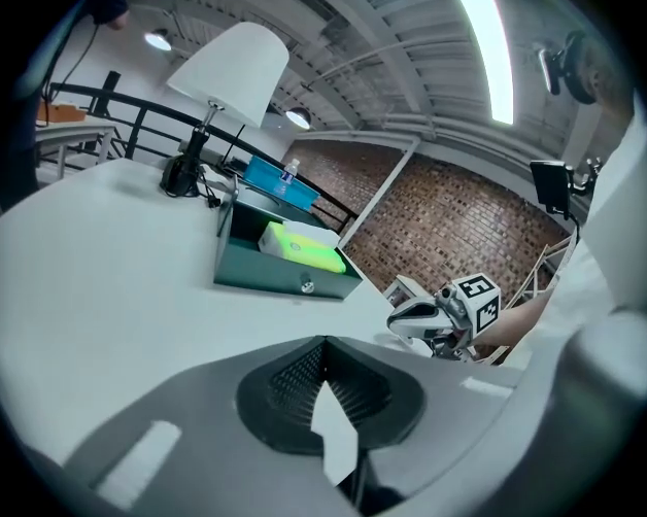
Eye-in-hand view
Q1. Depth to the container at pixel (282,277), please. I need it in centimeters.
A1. Somewhere near 20.1 cm.

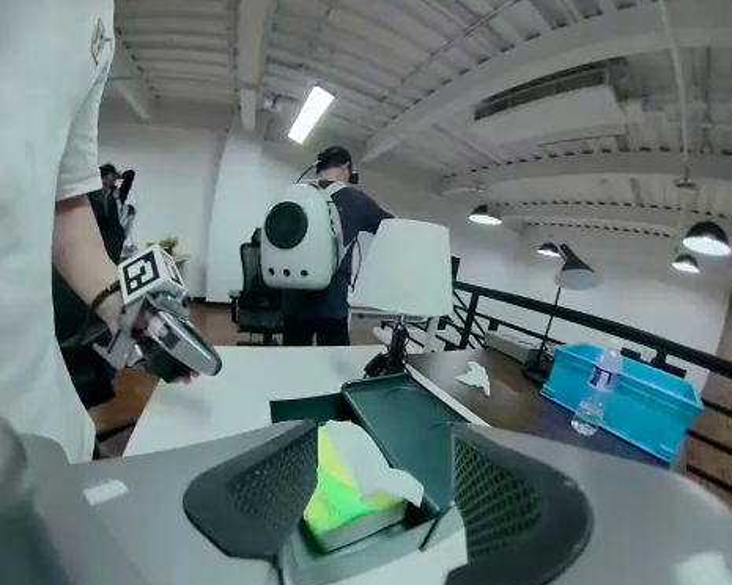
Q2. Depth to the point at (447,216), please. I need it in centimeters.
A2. Somewhere near 454.3 cm.

